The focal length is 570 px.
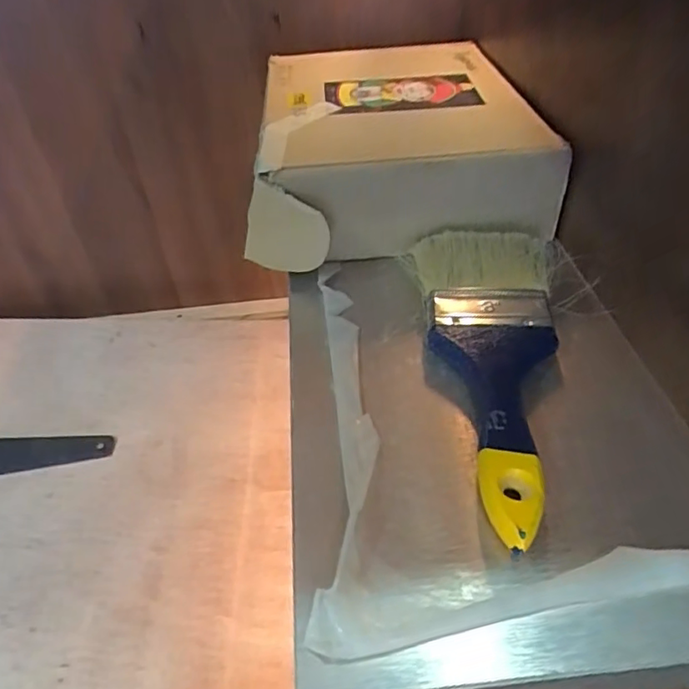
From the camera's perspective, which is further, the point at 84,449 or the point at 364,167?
the point at 84,449

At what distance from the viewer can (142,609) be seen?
50.3cm

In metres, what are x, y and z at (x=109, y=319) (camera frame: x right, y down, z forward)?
(-0.333, -0.036, 0.807)

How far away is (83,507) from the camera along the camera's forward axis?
57.4 centimetres

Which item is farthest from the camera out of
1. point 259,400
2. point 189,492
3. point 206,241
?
point 206,241

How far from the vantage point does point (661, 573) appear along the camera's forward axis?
0.230 metres

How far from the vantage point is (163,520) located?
57.0cm

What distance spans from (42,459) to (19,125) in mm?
414

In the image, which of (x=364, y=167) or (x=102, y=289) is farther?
(x=102, y=289)

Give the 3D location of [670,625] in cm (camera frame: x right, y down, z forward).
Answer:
(12.4, 10.7, 21.7)

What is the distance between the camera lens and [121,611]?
1.646ft

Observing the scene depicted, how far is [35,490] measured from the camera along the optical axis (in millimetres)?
588

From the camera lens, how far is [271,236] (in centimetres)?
37.4

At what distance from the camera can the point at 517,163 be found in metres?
0.359

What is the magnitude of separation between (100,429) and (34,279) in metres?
0.288

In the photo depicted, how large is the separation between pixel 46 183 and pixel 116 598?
536mm

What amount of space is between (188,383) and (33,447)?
179mm

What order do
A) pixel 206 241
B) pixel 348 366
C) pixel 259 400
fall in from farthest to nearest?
1. pixel 206 241
2. pixel 259 400
3. pixel 348 366

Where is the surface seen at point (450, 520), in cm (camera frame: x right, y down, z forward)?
(4.8, 7.9, 25.6)

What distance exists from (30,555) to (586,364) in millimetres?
521

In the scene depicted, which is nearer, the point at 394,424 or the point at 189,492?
the point at 394,424

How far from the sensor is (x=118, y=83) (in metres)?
0.685

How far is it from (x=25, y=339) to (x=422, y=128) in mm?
604
